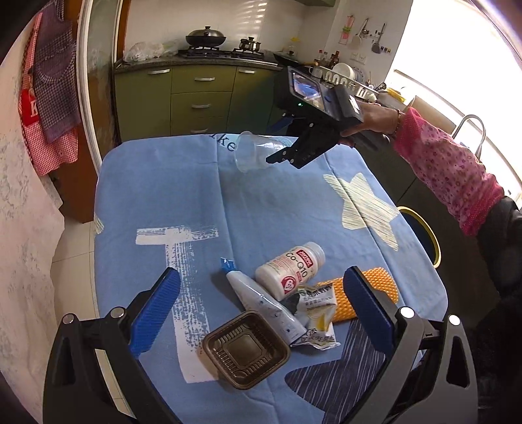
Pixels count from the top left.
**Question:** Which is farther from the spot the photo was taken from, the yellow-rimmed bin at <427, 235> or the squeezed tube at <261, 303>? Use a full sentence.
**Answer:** Between the yellow-rimmed bin at <427, 235> and the squeezed tube at <261, 303>, the object deeper in the scene is the yellow-rimmed bin.

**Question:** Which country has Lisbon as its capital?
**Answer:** Portugal

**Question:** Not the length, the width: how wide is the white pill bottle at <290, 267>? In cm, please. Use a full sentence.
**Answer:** The span of the white pill bottle at <290, 267> from edge to edge is 4.2 centimetres.

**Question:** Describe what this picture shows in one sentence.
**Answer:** A kitchen with a blue-topped table holding several packages and containers, while a person's arm reaches in from the right with a black hand-held gripper.

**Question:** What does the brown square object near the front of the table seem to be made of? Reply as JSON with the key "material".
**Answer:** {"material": "plastic"}

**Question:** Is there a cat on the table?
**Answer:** No, there is no cat on the table.

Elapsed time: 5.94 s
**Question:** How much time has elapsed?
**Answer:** 5.94 s

